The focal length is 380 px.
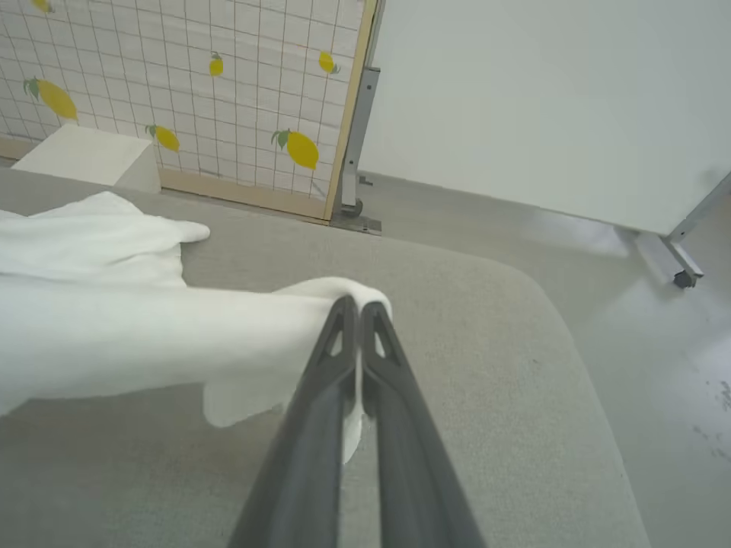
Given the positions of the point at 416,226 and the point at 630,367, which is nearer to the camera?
the point at 630,367

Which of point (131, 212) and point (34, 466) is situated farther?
point (131, 212)

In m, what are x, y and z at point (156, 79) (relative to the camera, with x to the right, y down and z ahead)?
(-0.455, -0.426, 0.788)

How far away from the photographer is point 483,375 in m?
0.393

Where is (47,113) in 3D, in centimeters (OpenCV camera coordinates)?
(-75.7, -38.5, 83.6)

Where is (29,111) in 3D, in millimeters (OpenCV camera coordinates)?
(-801, -389, 830)

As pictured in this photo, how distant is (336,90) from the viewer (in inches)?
31.87

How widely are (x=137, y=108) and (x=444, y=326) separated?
2.827 feet

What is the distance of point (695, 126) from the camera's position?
3.388ft

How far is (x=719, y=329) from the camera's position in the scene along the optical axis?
1.137 metres

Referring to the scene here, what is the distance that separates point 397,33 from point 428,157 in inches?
13.40

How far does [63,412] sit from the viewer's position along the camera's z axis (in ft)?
0.865

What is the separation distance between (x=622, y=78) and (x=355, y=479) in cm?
112.7

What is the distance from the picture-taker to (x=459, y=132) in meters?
1.054

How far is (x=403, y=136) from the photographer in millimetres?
1064

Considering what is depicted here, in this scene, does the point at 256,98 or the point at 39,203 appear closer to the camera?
the point at 39,203

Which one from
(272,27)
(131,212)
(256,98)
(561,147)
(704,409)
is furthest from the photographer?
(561,147)

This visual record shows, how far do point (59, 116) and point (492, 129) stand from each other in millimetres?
1101

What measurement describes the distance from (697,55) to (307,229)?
1.078 meters

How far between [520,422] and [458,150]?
2.906ft

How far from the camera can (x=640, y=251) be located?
1.351m

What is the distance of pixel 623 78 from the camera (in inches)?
37.39

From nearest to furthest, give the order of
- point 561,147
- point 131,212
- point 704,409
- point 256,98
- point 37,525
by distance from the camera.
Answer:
point 37,525
point 131,212
point 256,98
point 704,409
point 561,147
